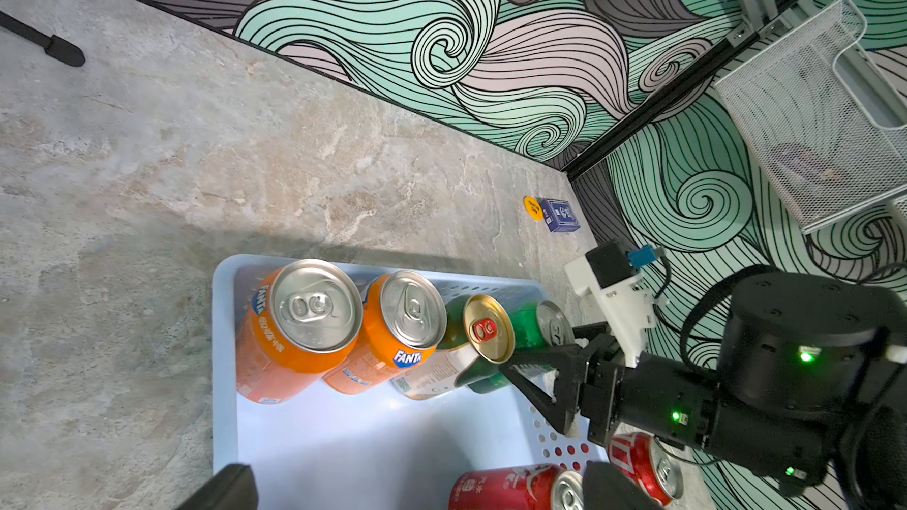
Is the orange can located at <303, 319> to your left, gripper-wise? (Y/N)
Y

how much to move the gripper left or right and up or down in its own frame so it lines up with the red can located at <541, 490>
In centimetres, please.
right by 8.7 cm, then down by 14.2 cm

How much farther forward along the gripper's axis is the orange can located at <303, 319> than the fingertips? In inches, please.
3.8 in

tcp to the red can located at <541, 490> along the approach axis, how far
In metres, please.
0.092 m

